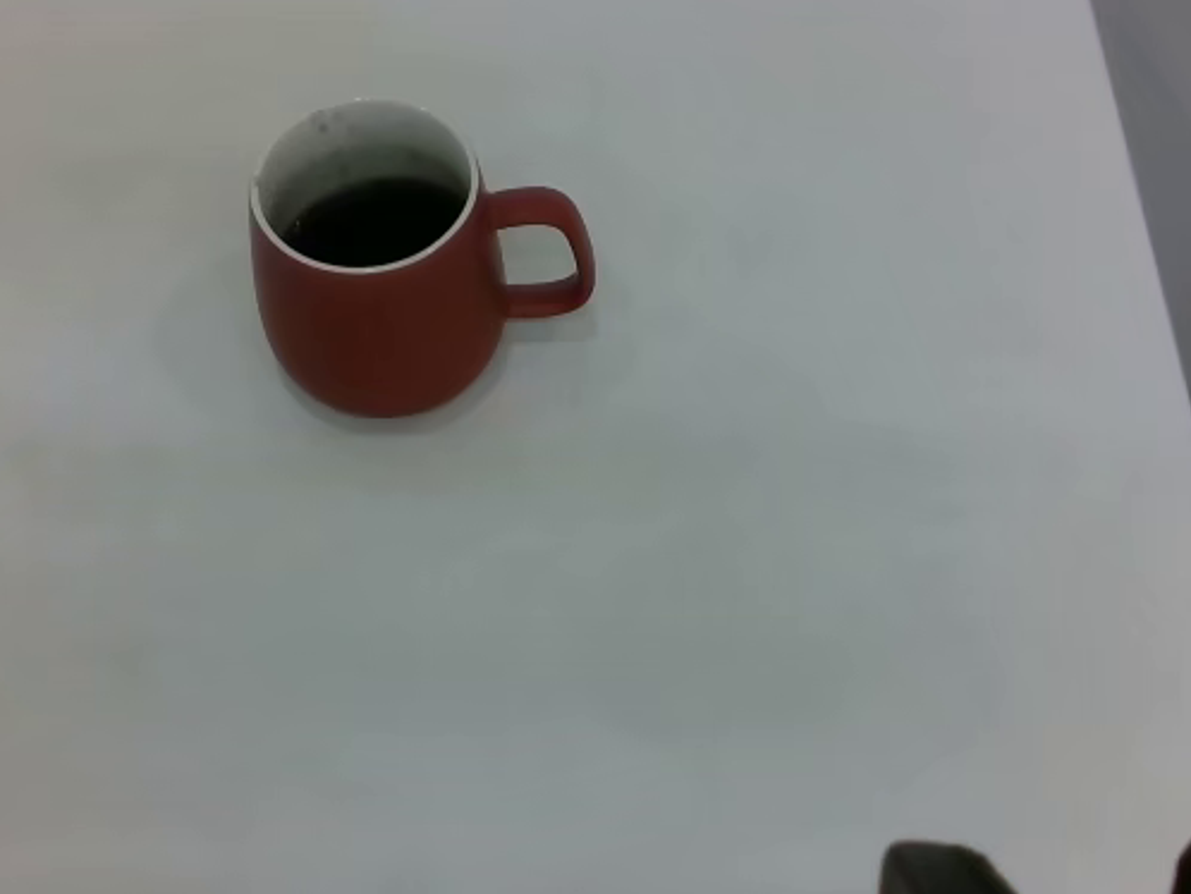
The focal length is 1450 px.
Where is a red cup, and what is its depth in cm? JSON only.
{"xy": [388, 340], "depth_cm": 51.9}
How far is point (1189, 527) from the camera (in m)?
0.53
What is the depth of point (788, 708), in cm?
50.2
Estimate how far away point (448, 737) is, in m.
0.50
